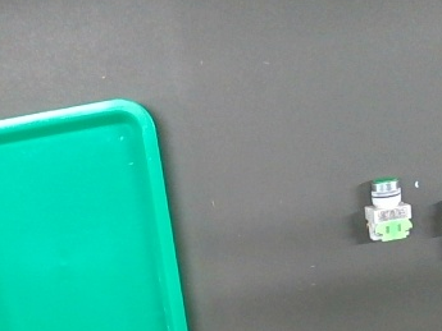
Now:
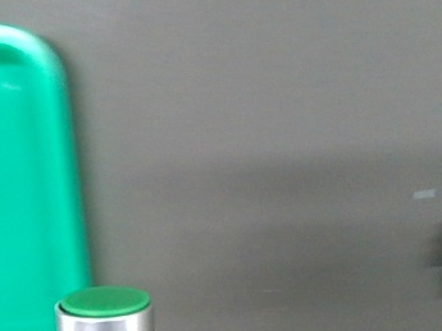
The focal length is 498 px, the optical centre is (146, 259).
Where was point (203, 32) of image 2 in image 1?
[247, 89]
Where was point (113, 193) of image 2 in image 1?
[193, 204]
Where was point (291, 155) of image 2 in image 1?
[317, 165]
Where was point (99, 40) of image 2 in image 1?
[178, 102]
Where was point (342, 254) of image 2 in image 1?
[364, 233]
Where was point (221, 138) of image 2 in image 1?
[266, 158]
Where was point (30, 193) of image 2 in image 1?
[135, 210]
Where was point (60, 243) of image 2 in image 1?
[160, 241]
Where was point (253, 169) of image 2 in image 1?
[290, 178]
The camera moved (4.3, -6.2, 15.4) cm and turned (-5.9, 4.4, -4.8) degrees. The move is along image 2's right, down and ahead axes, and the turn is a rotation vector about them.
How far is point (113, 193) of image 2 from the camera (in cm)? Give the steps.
Same point in image 1: (193, 204)
Lens distortion: small
Without the rotation = (193, 204) rotated by (5.9, -4.4, 4.8) degrees = (162, 154)
Parallax in x = 162 − 113 = 49 px
Pixels from centre = 162 − 146 = 16 px
Depth = (focal length × move right − pixels from centre × move ahead) ÷ parallax = (498 × 4.3 − 16 × 15.4) ÷ 49 = (2141.4 − 246.4) ÷ 49 = 1895 ÷ 49 = 38.7 cm
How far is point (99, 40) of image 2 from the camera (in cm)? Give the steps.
Same point in image 1: (178, 102)
Lens distortion: small
Without the rotation = (178, 102) rotated by (5.9, -4.4, 4.8) degrees = (156, 46)
Parallax in x = 156 − 99 = 57 px
Pixels from centre = 156 − 146 = 10 px
Depth = (focal length × move right − pixels from centre × move ahead) ÷ parallax = (498 × 4.3 − 10 × 15.4) ÷ 57 = (2141.4 − 154) ÷ 57 = 1987.4 ÷ 57 = 34.9 cm
